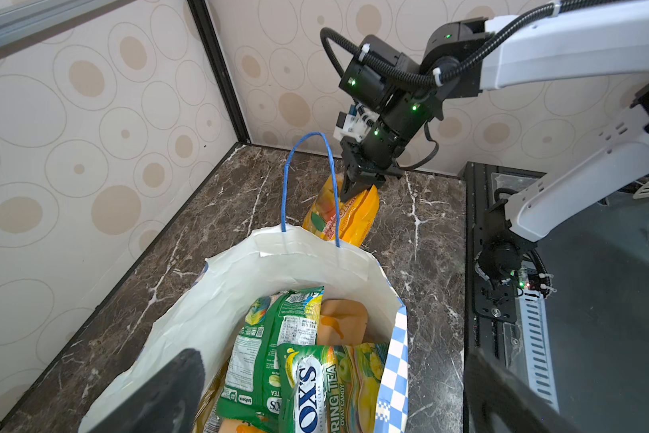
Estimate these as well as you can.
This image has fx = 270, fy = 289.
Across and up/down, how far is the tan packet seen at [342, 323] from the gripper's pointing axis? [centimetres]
1.4 centimetres right; 20.8 centimetres down
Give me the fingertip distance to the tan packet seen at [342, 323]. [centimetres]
approximately 29.1 centimetres
